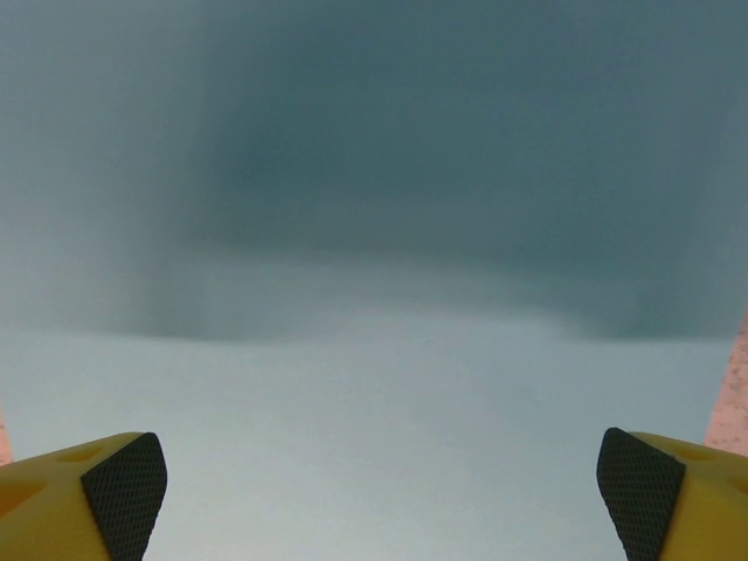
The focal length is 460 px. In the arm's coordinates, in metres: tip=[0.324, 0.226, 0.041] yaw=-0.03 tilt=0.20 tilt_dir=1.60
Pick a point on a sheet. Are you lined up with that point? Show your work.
Sheet: at (374, 386)
Where the gripper would land: (383, 384)
Error right in the picture ≈ -0.003 m
Error up in the picture ≈ 0.000 m
Picture right, in the arm's axes = (cos(yaw), sin(yaw)) = (cos(-0.03), sin(-0.03)) = (1.000, -0.030)
Picture up, in the arm's axes = (-sin(yaw), cos(yaw)) = (0.030, 1.000)
Move = error right × picture right + error up × picture up = -0.003 × (1.000, -0.030) + 0.000 × (0.030, 1.000) = (-0.003, 0.000) m
Target = tip + move = (0.324, 0.226) + (-0.003, 0.000) = (0.321, 0.226) m
Length of the move = √((-0.003)² + 0.000²) = 0.003 m
Lined up (within 0.02 m)? 0.003 < 0.02, so yes
